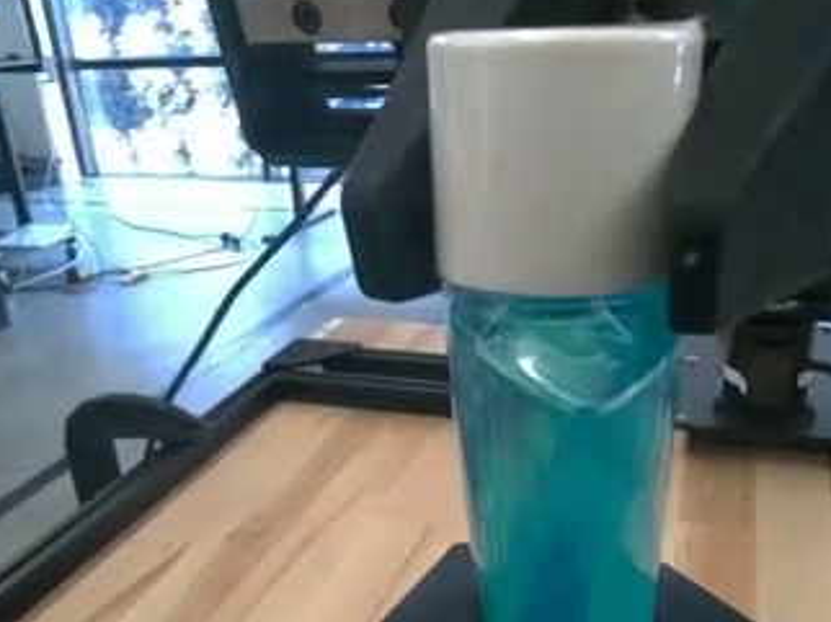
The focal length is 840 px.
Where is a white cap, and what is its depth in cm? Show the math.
Pixel: (561, 99)
Edges: (565, 30), (573, 296)
Span in the image = sqrt((573 - 565)^2 + (296 - 30)^2) = 266 px
True span ≈ 1.9 cm
Distance from the camera = focal length * true span / span in the image = 840 * 1.9 / 266 = 6.0 cm
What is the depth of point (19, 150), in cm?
392.1
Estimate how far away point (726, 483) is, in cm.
52.1
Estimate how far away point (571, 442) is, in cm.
6.9
